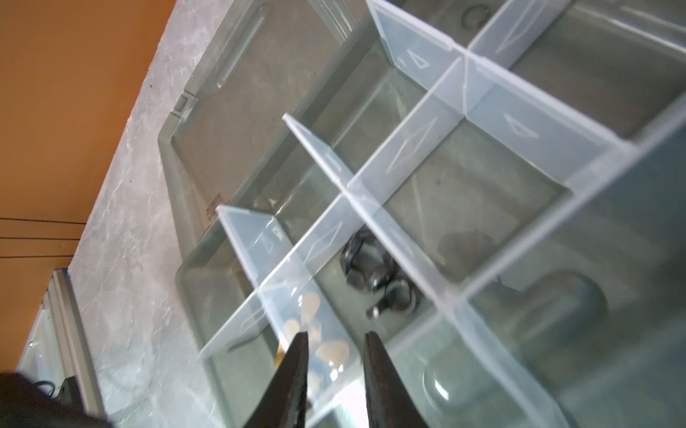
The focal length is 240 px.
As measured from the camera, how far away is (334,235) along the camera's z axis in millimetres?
147

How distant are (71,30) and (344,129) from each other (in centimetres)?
42.3

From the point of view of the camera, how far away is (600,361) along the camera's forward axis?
10.7 centimetres

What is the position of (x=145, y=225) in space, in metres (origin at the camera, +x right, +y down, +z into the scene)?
(-0.252, 0.022, 0.320)

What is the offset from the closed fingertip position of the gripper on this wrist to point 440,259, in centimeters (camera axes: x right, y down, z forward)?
(6.4, -2.1, 5.0)

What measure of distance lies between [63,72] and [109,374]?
1.306 feet

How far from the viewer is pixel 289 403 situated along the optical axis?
0.06m

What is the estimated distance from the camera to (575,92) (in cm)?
12.3

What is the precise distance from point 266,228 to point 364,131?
3.97 inches

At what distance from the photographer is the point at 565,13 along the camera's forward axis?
12.8 cm

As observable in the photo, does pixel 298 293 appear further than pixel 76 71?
No

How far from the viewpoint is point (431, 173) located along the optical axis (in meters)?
0.15

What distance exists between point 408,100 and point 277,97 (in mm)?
127

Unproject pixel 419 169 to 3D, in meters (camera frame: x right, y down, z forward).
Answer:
(0.055, -0.023, 0.156)

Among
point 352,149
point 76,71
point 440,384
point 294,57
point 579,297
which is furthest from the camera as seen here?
point 76,71

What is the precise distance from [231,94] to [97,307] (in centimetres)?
36.9

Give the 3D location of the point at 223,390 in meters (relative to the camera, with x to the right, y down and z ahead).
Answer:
(-0.072, 0.112, 0.156)

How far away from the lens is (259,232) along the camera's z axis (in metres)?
0.17

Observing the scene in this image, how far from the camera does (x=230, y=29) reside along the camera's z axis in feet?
0.89

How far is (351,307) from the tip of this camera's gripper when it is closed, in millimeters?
74

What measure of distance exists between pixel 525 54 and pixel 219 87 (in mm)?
280

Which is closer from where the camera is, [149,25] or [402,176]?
[402,176]

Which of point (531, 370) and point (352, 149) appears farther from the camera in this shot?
point (352, 149)

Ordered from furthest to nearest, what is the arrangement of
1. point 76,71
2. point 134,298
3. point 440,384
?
1. point 76,71
2. point 134,298
3. point 440,384

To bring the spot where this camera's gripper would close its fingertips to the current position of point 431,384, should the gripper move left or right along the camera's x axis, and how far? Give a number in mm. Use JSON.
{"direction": "right", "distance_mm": 56}

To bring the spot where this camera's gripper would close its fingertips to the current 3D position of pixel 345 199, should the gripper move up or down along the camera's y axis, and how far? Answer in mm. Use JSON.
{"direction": "up", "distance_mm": 54}

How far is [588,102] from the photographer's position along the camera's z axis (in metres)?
0.12
